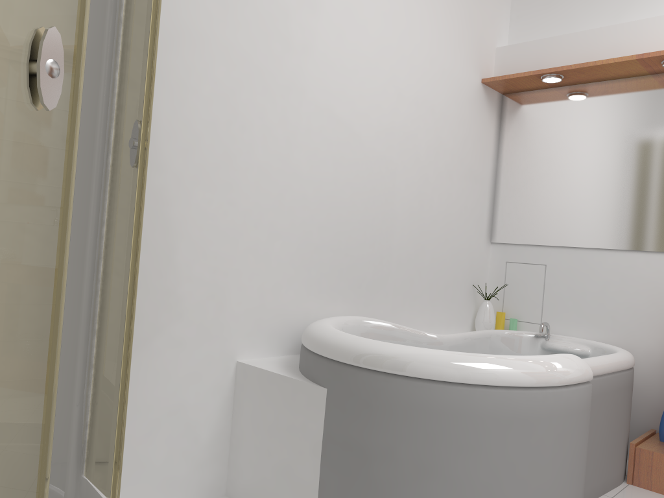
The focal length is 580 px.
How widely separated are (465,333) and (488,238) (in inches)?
31.8

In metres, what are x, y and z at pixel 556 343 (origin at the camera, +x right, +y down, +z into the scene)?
(1.15, 0.49, 2.96)

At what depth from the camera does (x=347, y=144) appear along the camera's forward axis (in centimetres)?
245

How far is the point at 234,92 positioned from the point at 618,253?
2.12 meters

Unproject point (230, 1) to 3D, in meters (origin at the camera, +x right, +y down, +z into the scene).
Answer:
(-0.35, -0.85, 1.97)

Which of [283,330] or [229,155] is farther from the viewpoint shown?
[283,330]

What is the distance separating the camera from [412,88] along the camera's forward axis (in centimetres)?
276

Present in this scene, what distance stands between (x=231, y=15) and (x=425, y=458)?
1556mm

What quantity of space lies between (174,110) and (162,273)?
52cm

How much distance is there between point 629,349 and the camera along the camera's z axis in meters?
2.89

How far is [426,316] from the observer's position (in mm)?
2969

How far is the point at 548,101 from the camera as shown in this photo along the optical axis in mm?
3237

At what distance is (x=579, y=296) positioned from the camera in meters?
3.07

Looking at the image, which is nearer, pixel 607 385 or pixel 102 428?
pixel 102 428

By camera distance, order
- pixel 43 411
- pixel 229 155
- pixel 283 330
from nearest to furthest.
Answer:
pixel 43 411
pixel 229 155
pixel 283 330

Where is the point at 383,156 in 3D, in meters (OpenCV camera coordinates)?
(0.24, -0.42, 2.63)

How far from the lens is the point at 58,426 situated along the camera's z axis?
4.92 feet

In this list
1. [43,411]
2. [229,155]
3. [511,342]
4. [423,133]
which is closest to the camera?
[43,411]

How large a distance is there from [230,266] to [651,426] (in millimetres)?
2211

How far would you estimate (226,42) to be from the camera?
1.97 metres

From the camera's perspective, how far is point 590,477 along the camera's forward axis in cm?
227

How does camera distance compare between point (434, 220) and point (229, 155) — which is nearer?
point (229, 155)

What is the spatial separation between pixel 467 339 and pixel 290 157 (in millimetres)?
1274
